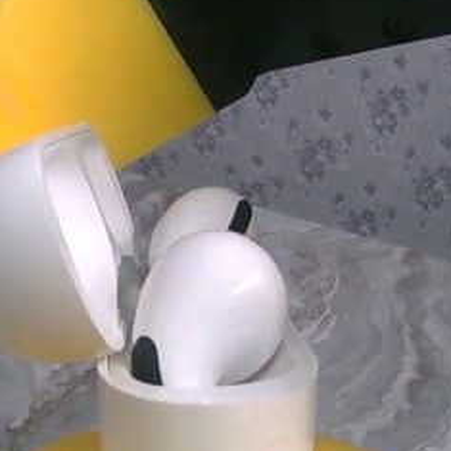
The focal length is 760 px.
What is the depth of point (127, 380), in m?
0.068
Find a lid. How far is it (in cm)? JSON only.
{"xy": [35, 229], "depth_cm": 6.3}
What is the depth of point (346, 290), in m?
0.608
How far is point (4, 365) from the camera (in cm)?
49.5
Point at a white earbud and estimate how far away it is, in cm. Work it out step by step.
Position in the image: (213, 306)
Edge pixels: (137, 308), (286, 308)
Apparent span = 286 - 137 = 149 px
Physical span ≈ 1.5 cm
Distance = focal length · physical span / apparent span = 760 · 1.5 / 149 = 7.7 cm
